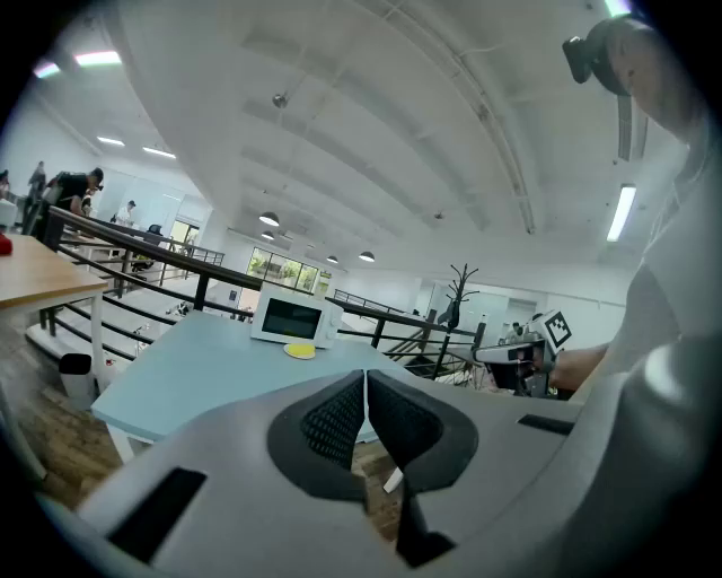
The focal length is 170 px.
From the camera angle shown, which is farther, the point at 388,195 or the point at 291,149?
the point at 388,195

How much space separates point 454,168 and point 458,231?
2.249 m

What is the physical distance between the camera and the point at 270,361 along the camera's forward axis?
59.9cm

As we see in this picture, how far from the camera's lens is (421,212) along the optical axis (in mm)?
4254

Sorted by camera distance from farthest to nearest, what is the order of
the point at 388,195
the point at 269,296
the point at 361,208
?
the point at 361,208, the point at 388,195, the point at 269,296

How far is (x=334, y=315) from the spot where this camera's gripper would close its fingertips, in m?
0.816

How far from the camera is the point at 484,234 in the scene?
12.427 feet

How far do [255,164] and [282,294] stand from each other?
4.658 m

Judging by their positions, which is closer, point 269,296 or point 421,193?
point 269,296

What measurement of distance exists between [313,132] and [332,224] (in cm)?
326.9

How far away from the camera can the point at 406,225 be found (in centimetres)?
498.4

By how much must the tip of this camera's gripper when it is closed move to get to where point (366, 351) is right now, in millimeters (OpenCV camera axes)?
(18, 397, 1014)

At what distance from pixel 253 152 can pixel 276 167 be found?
0.694 meters

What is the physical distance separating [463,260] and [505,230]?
1.339 meters

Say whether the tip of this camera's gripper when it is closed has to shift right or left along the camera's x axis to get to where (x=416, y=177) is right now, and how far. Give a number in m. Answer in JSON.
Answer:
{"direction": "right", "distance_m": 1.120}

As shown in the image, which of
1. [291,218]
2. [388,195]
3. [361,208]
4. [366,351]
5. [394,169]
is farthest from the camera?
[291,218]

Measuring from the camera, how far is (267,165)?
10.929 feet

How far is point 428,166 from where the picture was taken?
2.489 m

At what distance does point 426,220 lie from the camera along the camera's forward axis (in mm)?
4432

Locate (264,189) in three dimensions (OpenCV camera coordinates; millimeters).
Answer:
(-2962, -2947, 4356)

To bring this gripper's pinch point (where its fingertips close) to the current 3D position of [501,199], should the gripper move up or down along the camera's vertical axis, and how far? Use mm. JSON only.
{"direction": "up", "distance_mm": 1744}

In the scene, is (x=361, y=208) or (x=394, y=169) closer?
(x=394, y=169)

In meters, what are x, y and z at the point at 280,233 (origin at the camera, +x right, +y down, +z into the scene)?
(-3.256, -2.110, 6.250)

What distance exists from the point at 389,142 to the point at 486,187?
1968 mm

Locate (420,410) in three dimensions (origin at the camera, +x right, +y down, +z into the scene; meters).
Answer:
(0.026, 0.056, 0.065)

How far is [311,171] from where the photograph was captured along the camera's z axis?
3596 mm

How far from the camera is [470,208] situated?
3.250m
